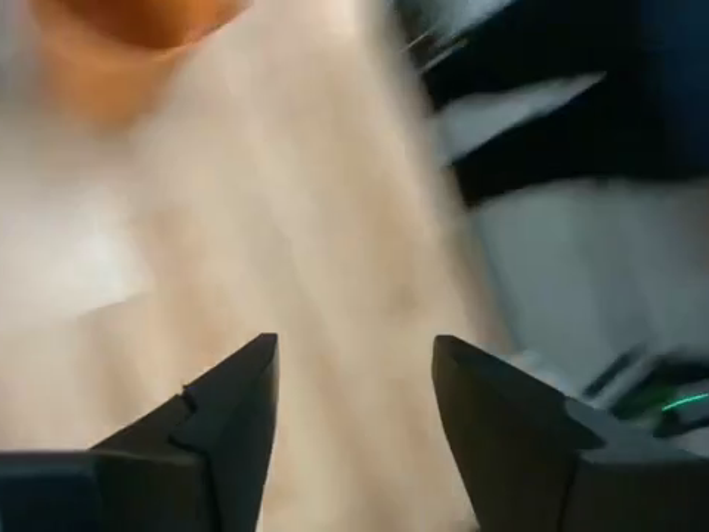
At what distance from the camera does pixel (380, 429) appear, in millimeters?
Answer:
380
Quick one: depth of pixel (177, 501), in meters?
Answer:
0.048
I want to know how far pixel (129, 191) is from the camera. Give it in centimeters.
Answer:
30.5
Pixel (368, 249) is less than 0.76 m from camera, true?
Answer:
yep
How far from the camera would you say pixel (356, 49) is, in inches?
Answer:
17.2
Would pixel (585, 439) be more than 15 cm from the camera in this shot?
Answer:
nope
